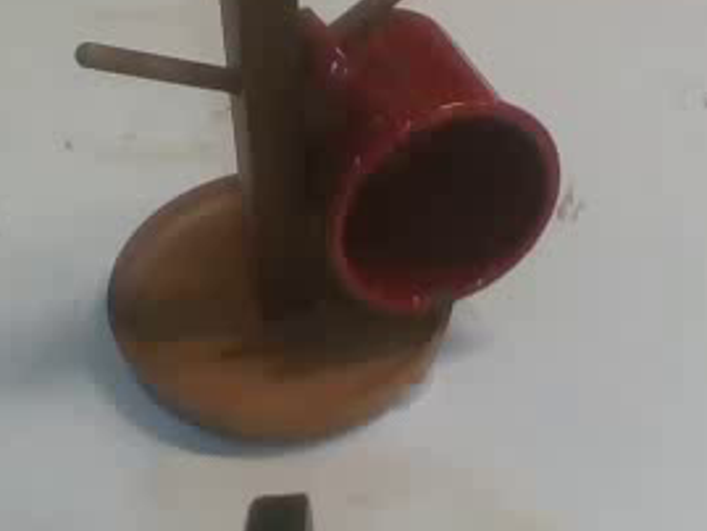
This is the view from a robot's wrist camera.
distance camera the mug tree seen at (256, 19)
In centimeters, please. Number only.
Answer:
55.4
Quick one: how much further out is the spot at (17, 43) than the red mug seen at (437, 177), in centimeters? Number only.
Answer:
15.4
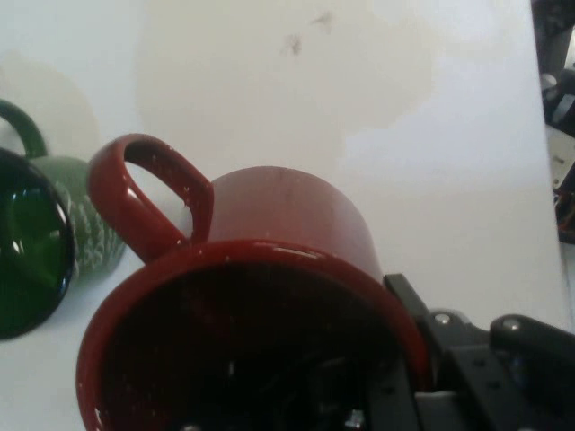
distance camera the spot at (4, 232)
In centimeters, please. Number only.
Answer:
32.0
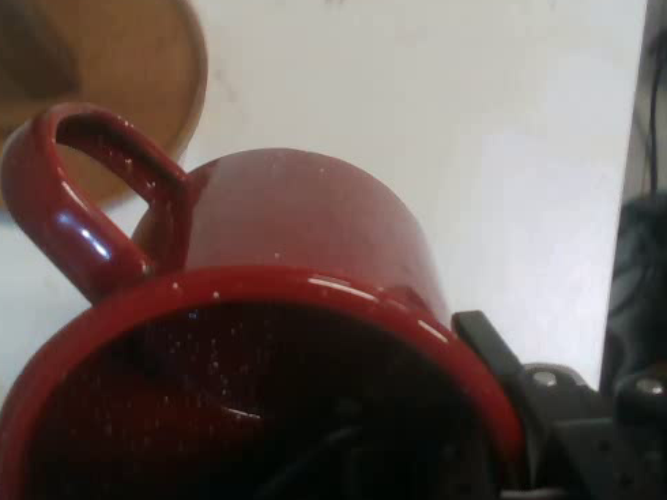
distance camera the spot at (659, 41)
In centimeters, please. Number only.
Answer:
108.4
